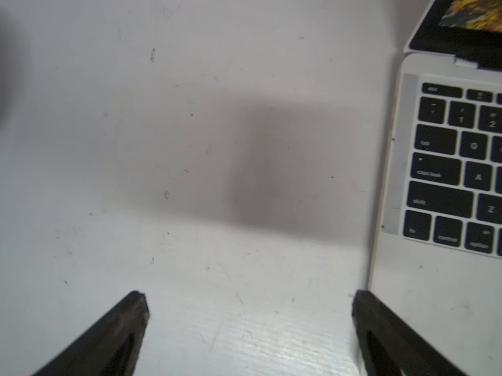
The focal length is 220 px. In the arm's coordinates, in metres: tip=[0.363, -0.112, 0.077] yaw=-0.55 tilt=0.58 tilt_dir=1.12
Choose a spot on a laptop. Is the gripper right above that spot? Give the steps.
Laptop: pixel (469, 268)
Where the gripper would land: (256, 259)
Error right in the image: about 0.140 m
Error up in the image: about -0.002 m
Image right, in the arm's axes = (cos(yaw), sin(yaw)) = (cos(-0.55), sin(-0.55)) = (0.853, -0.523)
Image up, in the arm's axes = (-sin(yaw), cos(yaw)) = (0.523, 0.853)
Move = error right * image right + error up * image up = 0.140 * (0.853, -0.523) + (-0.002) * (0.523, 0.853) = (0.118, -0.075) m
Target = tip + move = (0.363, -0.112) + (0.118, -0.075) = (0.481, -0.187) m
Distance to move = sqrt(0.118^2 + (-0.075)^2) = 0.140 m
Lined up (within 0.02 m)? 0.140 >= 0.02, so no
